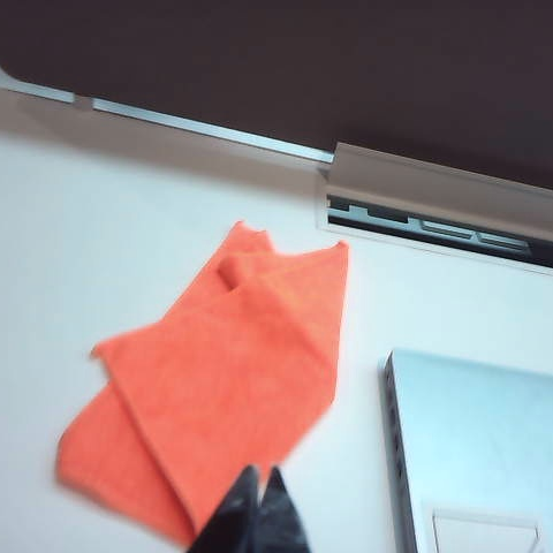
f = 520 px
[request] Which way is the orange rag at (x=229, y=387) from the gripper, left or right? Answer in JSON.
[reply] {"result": "left"}
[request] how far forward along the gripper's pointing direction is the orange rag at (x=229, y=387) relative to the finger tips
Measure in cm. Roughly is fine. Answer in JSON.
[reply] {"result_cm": 24}
